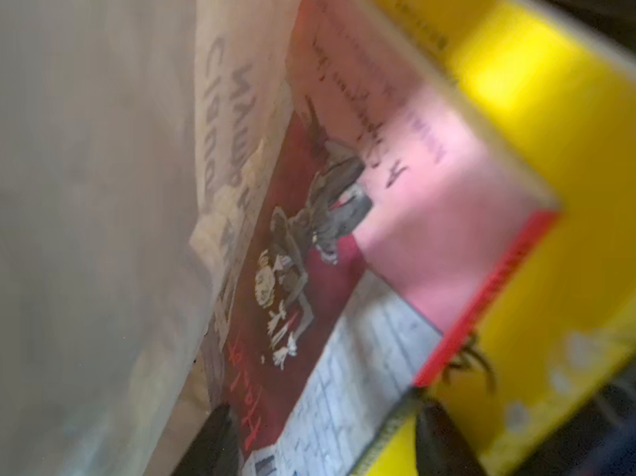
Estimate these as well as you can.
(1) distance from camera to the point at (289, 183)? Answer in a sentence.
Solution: It's roughly 149 mm from the lens.
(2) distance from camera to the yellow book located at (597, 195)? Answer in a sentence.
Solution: It's roughly 68 mm from the lens.
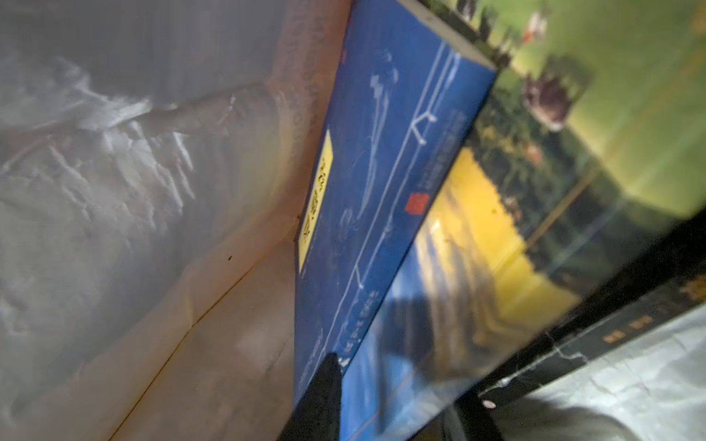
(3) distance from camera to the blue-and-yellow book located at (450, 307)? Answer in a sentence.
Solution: It's roughly 69 mm from the lens.
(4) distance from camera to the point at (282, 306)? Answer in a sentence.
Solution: It's roughly 268 mm from the lens.
